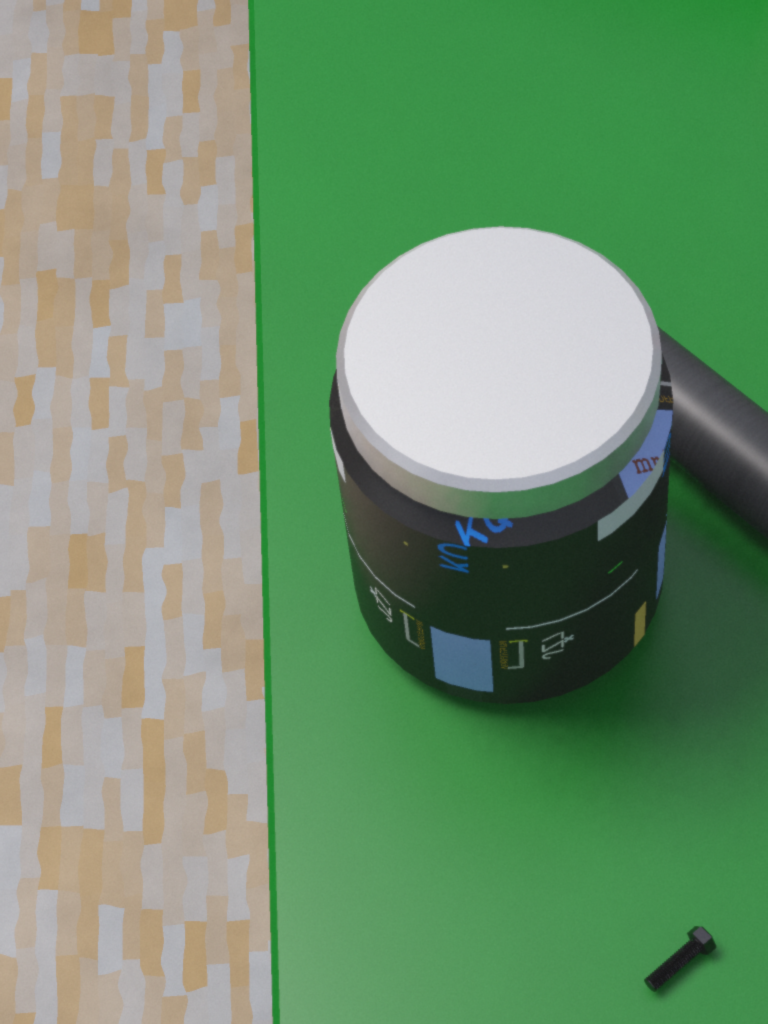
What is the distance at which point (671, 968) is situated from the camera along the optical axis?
1.888 feet

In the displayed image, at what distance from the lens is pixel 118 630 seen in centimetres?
157.8

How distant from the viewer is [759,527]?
62.8cm

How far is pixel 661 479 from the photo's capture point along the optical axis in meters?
0.57

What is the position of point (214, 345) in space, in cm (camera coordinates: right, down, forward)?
(-11.5, -11.3, 169.1)

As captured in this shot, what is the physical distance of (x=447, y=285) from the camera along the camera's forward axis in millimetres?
564

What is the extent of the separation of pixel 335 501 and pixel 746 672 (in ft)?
0.38

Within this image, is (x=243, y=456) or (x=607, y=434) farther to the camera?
(x=243, y=456)

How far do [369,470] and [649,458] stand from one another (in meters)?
0.06

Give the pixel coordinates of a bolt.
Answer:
(682, 957)

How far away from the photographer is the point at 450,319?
0.56 metres

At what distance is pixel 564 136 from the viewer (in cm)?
71.5

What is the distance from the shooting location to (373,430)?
54.5cm

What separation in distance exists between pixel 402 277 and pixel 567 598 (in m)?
0.08

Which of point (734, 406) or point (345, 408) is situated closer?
point (345, 408)

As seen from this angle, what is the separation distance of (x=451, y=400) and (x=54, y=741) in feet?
3.37

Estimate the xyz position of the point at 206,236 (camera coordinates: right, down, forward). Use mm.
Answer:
(-124, -192, 1741)

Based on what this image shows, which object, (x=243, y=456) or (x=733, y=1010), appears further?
(x=243, y=456)
